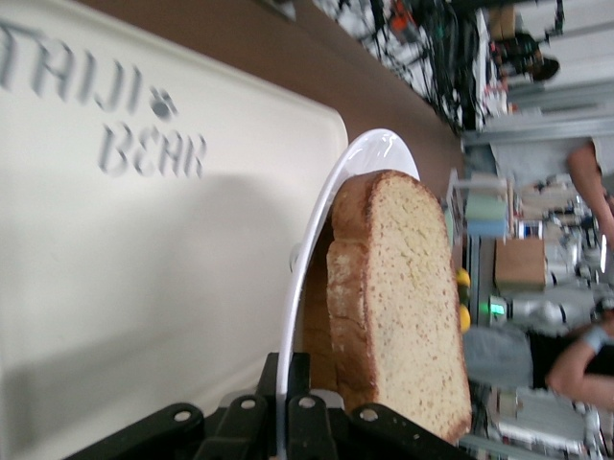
Given the spot at 17,390 and the spot at 325,129, the farther one from the lens is the spot at 325,129.
The spot at 194,409 appears at a camera distance of 113 mm.
The real-world distance between the spot at 146,172 and the spot at 17,390 is approximately 137 mm.
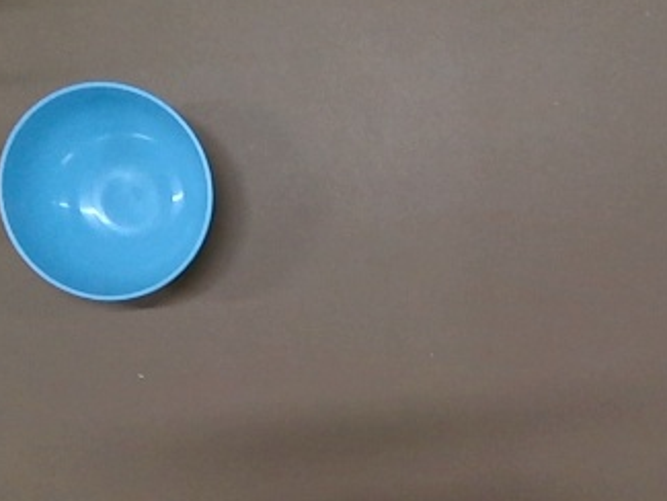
The spot at 9,185 appears at a camera distance of 517 mm.
The real-world distance between the spot at 9,185 and the spot at 17,456 is approximately 195 mm.
